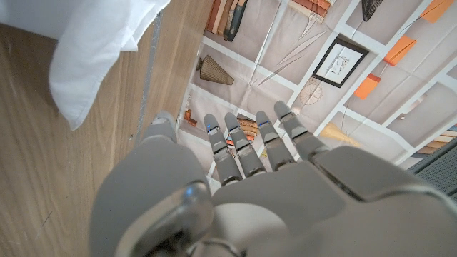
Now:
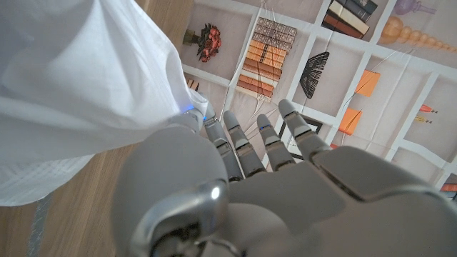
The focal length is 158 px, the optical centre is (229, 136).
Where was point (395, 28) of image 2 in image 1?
out of view
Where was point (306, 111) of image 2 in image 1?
[357, 36]
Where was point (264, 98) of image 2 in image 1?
[317, 18]
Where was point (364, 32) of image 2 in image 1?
out of view
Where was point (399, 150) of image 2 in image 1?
[435, 85]
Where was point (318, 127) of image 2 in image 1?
[364, 55]
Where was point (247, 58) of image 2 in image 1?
out of view
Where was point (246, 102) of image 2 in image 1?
[297, 20]
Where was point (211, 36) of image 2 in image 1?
out of view
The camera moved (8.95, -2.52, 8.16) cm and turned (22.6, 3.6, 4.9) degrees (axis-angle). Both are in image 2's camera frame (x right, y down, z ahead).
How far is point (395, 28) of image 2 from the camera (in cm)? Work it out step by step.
In image 1: out of view, so can't triangulate
Estimated depth ≈ 38.6 cm
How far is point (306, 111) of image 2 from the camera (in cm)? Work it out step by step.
In image 1: (357, 36)
Lens distortion: small, but non-square pixels can throw off triangulation
Estimated depth ≈ 43.0 cm
